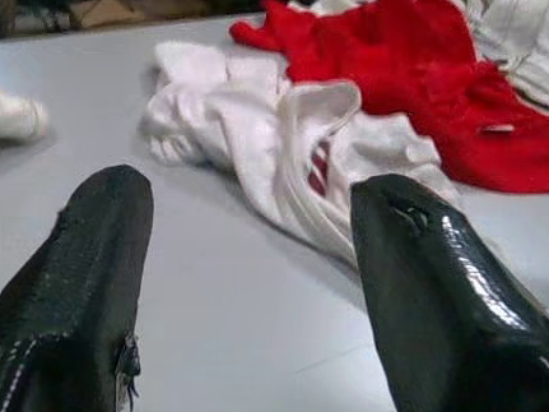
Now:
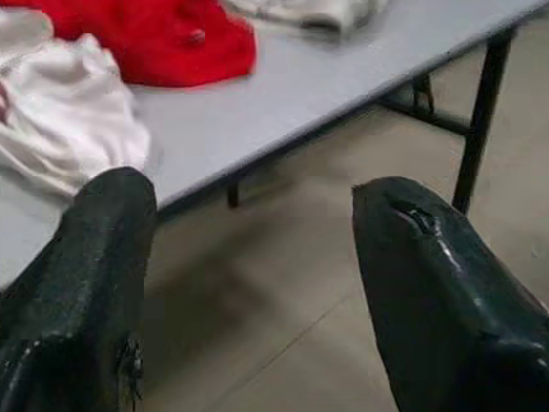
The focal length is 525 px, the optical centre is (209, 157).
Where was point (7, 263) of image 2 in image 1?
hidden
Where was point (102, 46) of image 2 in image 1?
[418, 132]
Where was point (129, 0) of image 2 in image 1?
[414, 72]
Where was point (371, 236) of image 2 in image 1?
on the gripper
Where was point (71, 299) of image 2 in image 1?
on the gripper
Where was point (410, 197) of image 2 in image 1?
on the gripper
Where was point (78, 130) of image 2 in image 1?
hidden
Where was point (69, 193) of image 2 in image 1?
hidden
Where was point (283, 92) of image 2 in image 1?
out of view
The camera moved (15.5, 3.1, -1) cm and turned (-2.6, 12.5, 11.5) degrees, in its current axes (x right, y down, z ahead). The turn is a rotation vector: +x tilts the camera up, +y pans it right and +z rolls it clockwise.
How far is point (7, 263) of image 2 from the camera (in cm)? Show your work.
Same point in image 1: hidden, so can't triangulate
Estimated depth: about 27.8 cm
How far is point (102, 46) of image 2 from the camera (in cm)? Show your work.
Same point in image 1: (418, 132)
Lens distortion: small
Corrected for the turn = (418, 132) rotated by (2.6, -12.5, -11.5) degrees = (285, 82)
Parallax in x = 285 - 102 = 183 px
Pixels from centre = 285 - 209 = 76 px
Depth = (focal length * move right - pixels from centre * move ahead) / parallax = (525 * 15.5 - 76 * (-1)) / 183 = (8137.5 - (-76)) / 183 = 8213.5 / 183 = 44.9 cm
